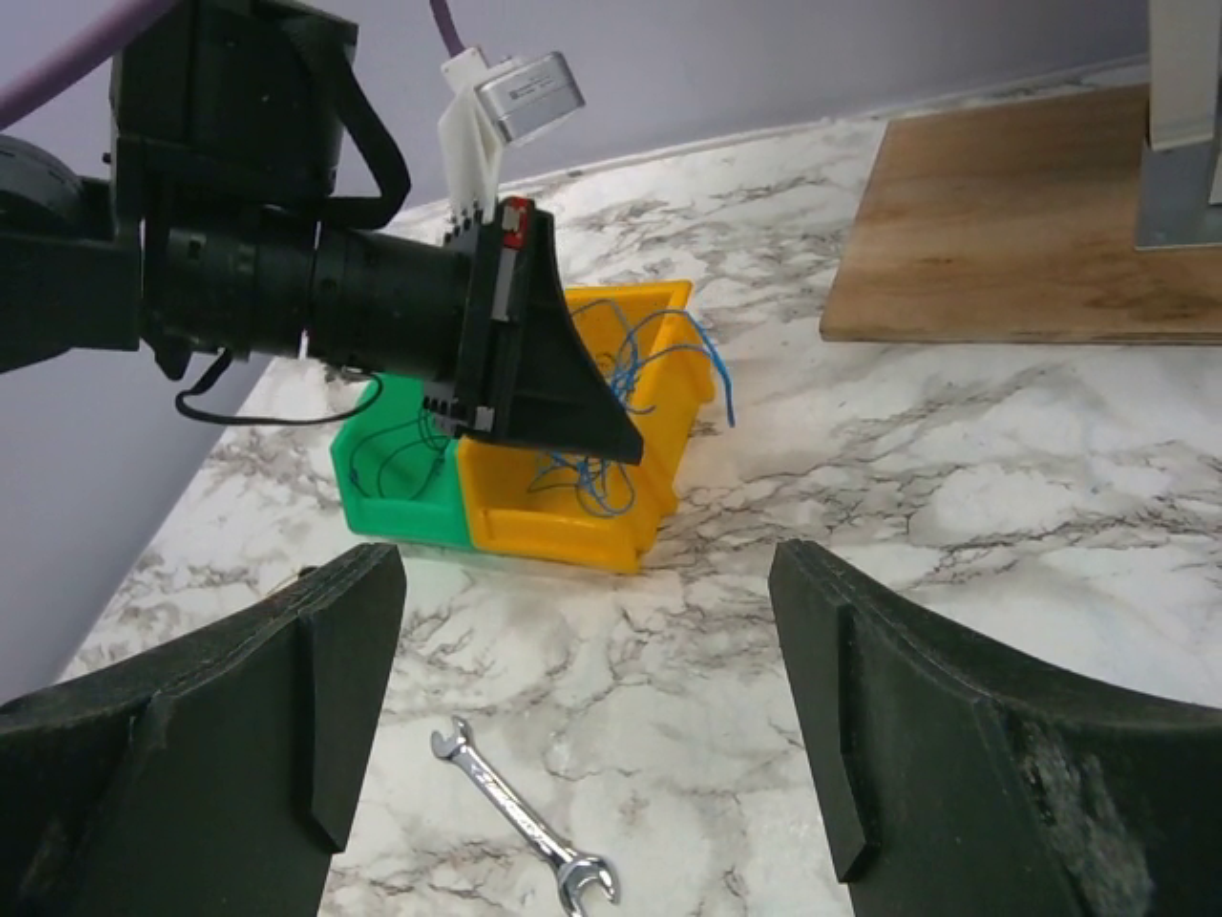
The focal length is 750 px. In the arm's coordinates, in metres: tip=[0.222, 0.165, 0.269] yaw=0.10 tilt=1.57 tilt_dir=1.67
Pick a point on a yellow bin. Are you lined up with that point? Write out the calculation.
Yellow bin: at (545, 524)
Going straight down, the gripper lands at: (842, 846)
Offset right in the image ≈ -0.131 m
Offset up in the image ≈ 0.183 m
Image right, in the arm's axes = (cos(yaw), sin(yaw)) = (cos(0.10), sin(0.10)) = (0.995, 0.100)
Image up, in the arm's axes = (-sin(yaw), cos(yaw)) = (-0.100, 0.995)
Move = offset right × image right + offset up × image up = -0.131 × (0.995, 0.100) + 0.183 × (-0.100, 0.995) = (-0.149, 0.169) m
New position = tip + move = (0.222, 0.165) + (-0.149, 0.169) = (0.073, 0.334) m
Length of the move = √((-0.149)² + 0.169²) = 0.225 m
Lined up (within 0.02 m)? 0.225 ≥ 0.02, so no
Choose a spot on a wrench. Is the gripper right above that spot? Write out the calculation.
Wrench: at (579, 870)
Going straight down, the gripper lands at: (842, 846)
Offset right in the image ≈ -0.128 m
Offset up in the image ≈ 0.003 m
Image right, in the arm's axes = (cos(yaw), sin(yaw)) = (cos(0.10), sin(0.10)) = (0.995, 0.100)
Image up, in the arm's axes = (-sin(yaw), cos(yaw)) = (-0.100, 0.995)
Move = offset right × image right + offset up × image up = -0.128 × (0.995, 0.100) + 0.003 × (-0.100, 0.995) = (-0.128, -0.010) m
New position = tip + move = (0.222, 0.165) + (-0.128, -0.010) = (0.094, 0.155) m
Length of the move = √((-0.128)² + (-0.010)²) = 0.128 m
Lined up (within 0.02 m)? 0.128 ≥ 0.02, so no
